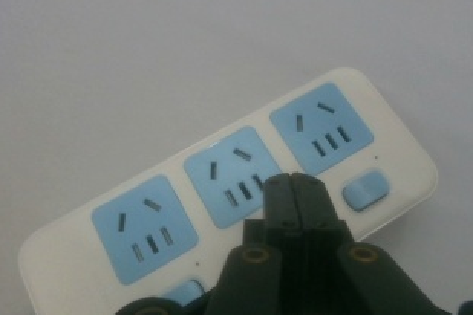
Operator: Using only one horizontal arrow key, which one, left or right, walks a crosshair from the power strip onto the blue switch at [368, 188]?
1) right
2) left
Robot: 1
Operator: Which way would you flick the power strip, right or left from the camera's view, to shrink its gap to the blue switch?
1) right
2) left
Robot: 1
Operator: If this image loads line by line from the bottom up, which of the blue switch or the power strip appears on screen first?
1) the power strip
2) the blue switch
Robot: 1
